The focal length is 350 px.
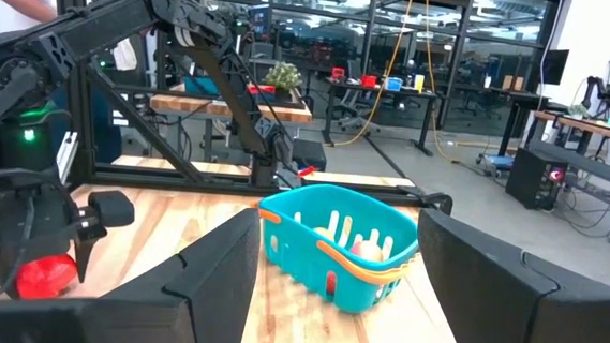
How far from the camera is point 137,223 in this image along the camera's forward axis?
59.6cm

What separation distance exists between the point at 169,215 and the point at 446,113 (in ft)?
16.531

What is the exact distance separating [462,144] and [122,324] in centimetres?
568.2

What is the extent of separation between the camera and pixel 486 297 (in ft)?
0.238

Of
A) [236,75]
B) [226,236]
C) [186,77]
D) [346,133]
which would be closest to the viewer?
[226,236]

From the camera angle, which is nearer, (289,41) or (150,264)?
(150,264)

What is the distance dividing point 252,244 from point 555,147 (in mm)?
4176

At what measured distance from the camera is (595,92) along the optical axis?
321.1cm

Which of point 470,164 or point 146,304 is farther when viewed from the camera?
point 470,164

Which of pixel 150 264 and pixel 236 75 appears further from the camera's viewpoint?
pixel 236 75

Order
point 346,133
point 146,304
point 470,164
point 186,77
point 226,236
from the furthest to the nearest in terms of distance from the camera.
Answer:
point 346,133, point 470,164, point 186,77, point 226,236, point 146,304

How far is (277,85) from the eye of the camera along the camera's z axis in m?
1.978

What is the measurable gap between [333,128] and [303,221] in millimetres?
4590

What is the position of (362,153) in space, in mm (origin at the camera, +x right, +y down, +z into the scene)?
(707, -217, 4209)

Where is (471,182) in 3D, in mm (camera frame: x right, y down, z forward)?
(1831, 123, 3751)

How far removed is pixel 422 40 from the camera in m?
4.613

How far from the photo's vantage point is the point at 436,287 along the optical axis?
94mm

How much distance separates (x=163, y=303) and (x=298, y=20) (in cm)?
489.4

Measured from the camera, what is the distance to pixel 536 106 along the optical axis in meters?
3.559

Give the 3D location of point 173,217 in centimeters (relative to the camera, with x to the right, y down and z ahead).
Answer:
(-23.4, 8.1, 62.9)

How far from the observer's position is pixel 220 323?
0.071m

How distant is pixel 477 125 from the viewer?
5.072m

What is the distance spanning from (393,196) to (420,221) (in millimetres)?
725
